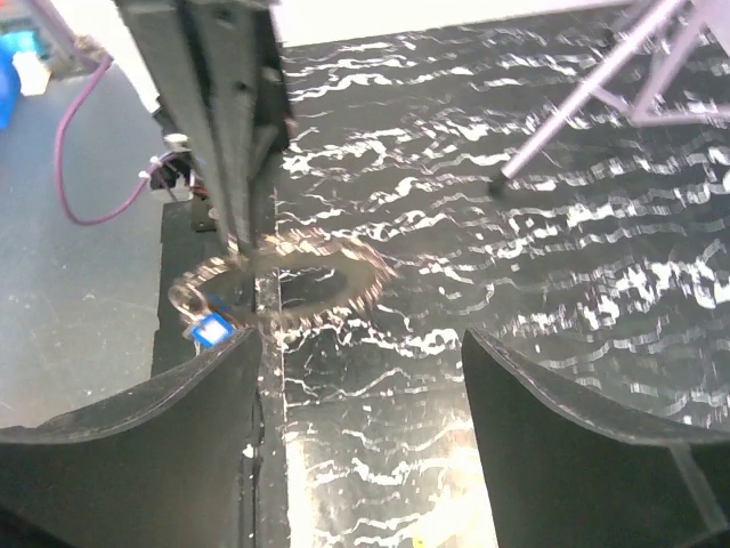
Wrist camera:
Say the depth of the spot at pixel 22,290. Answer in millimeters.

577 mm

Say the depth of the spot at pixel 297,448. Answer in millimeters.

472 mm

Say the depth of the spot at pixel 234,362. Answer in millimeters.

118 mm

Say the depth of the spot at pixel 398,322. Answer in millimeters.

525 mm

Say the depth of the spot at pixel 104,240. Answer in millimeters.

602 mm

Say the depth of the spot at pixel 487,329. Answer in millimeters.

515 mm

In three-dimensional space, how far apart are the spot at pixel 104,240 and the spot at pixel 234,362? Answer in millimeters.

585 mm

